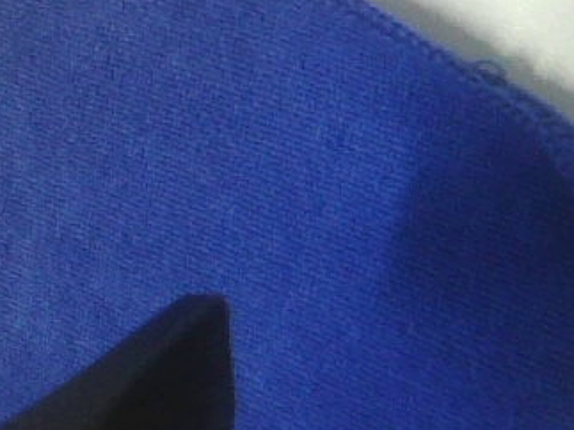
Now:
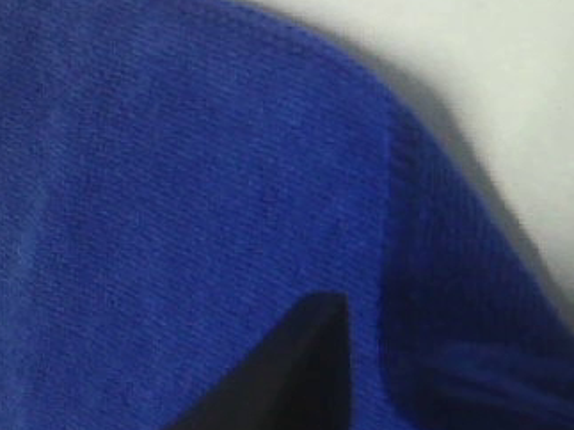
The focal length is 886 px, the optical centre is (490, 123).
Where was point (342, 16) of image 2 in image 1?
out of view
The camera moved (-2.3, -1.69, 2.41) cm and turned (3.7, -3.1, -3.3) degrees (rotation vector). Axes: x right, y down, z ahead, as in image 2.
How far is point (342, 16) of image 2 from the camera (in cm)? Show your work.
In image 1: out of view, so can't triangulate
Depth by eye ≈ 15.8 cm
